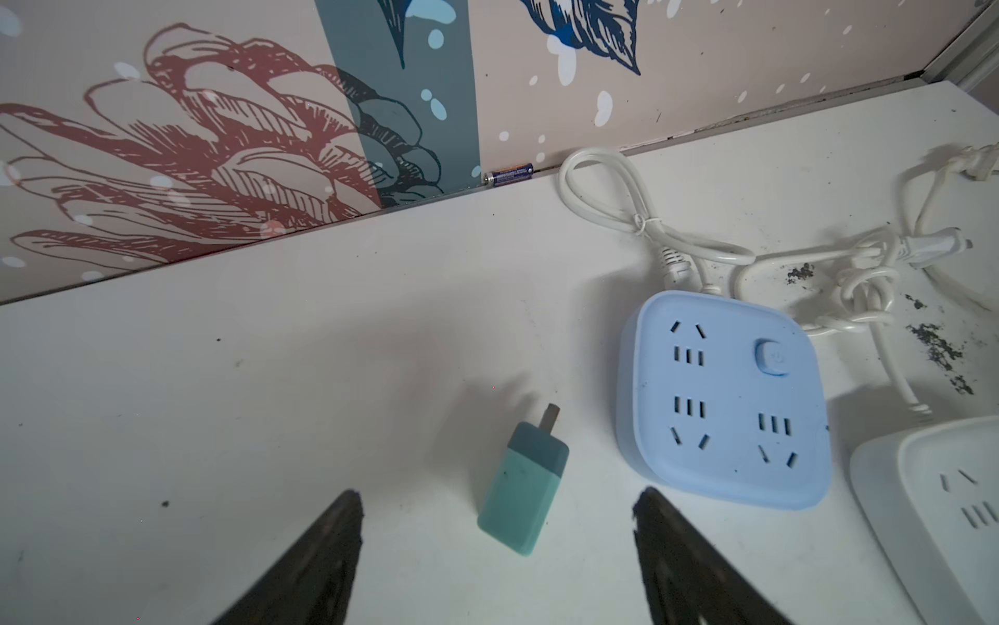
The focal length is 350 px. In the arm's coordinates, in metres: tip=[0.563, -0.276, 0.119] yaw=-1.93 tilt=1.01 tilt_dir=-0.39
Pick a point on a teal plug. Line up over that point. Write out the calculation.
Teal plug: pixel (523, 487)
Spot straight below the gripper: (487, 516)
Gap right in the picture ≈ 0.015 m
Gap up in the picture ≈ 0.010 m
Picture right, in the arm's axes = (cos(yaw), sin(yaw)) = (cos(-1.93), sin(-1.93)) = (-0.352, -0.936)
Picture up, in the arm's axes = (-sin(yaw), cos(yaw)) = (0.936, -0.352)
Move = gap right × picture right + gap up × picture up = 0.015 × (-0.352, -0.936) + 0.010 × (0.936, -0.352) = (0.004, -0.018) m
Goal = tip + move = (0.563, -0.276) + (0.004, -0.018) = (0.567, -0.294) m
Length of the move = √(0.004² + (-0.018)²) = 0.018 m
Already lined up (within 0.02 m)? 0.018 < 0.02, so yes
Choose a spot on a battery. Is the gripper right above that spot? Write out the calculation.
Battery: pixel (508, 175)
Spot straight below the gripper: (487, 516)
Gap right in the picture ≈ 0.020 m
Gap up in the picture ≈ 0.246 m
Picture right, in the arm's axes = (cos(yaw), sin(yaw)) = (cos(-1.93), sin(-1.93)) = (-0.352, -0.936)
Picture up, in the arm's axes = (-sin(yaw), cos(yaw)) = (0.936, -0.352)
Move = gap right × picture right + gap up × picture up = 0.020 × (-0.352, -0.936) + 0.246 × (0.936, -0.352) = (0.223, -0.105) m
Goal = tip + move = (0.563, -0.276) + (0.223, -0.105) = (0.786, -0.381) m
Length of the move = √(0.223² + (-0.105)²) = 0.246 m
Lined up (within 0.02 m)? 0.246 ≥ 0.02, so no
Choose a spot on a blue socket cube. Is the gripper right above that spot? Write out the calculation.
Blue socket cube: pixel (725, 400)
Spot straight below the gripper: (487, 516)
Gap right in the picture ≈ 0.120 m
Gap up in the picture ≈ 0.046 m
Picture right, in the arm's axes = (cos(yaw), sin(yaw)) = (cos(-1.93), sin(-1.93)) = (-0.352, -0.936)
Picture up, in the arm's axes = (-sin(yaw), cos(yaw)) = (0.936, -0.352)
Move = gap right × picture right + gap up × picture up = 0.120 × (-0.352, -0.936) + 0.046 × (0.936, -0.352) = (0.001, -0.129) m
Goal = tip + move = (0.563, -0.276) + (0.001, -0.129) = (0.564, -0.405) m
Length of the move = √(0.001² + (-0.129)²) = 0.129 m
Lined up (within 0.02 m)? 0.129 ≥ 0.02, so no
